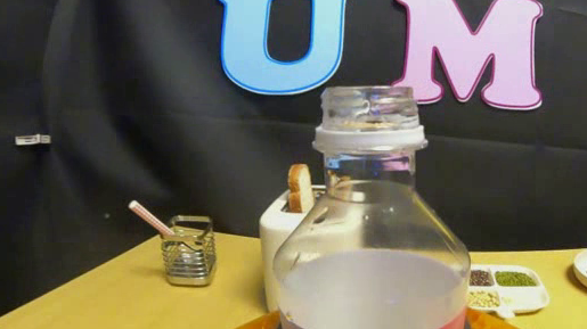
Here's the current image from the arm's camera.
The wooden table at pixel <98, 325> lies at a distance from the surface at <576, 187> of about 102.6 cm.
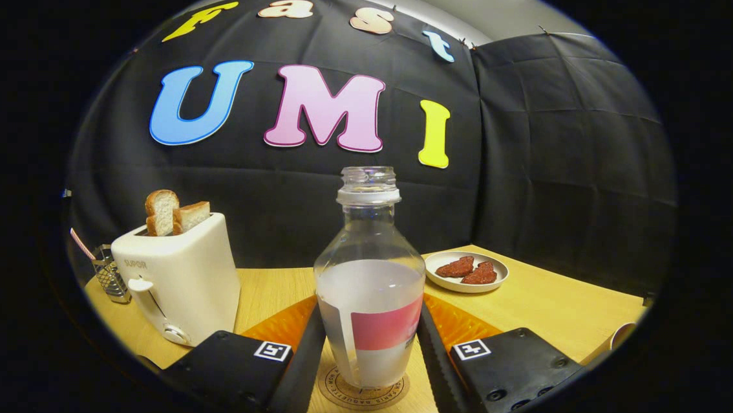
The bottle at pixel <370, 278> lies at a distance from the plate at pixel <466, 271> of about 39.1 cm.
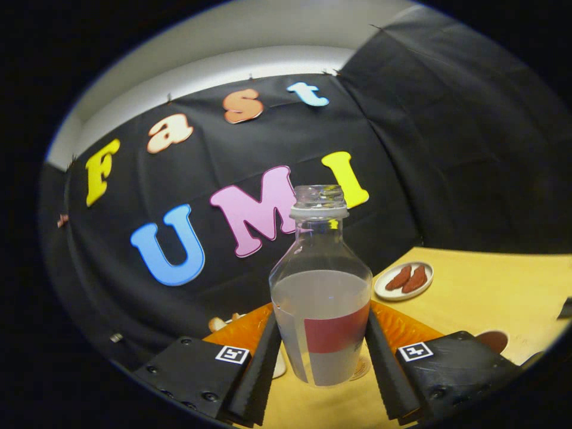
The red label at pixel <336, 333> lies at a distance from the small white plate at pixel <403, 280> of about 53.4 cm.
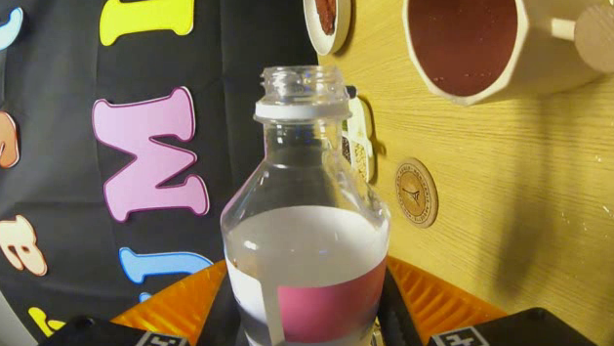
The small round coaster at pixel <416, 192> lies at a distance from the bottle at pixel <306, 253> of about 31.1 cm.
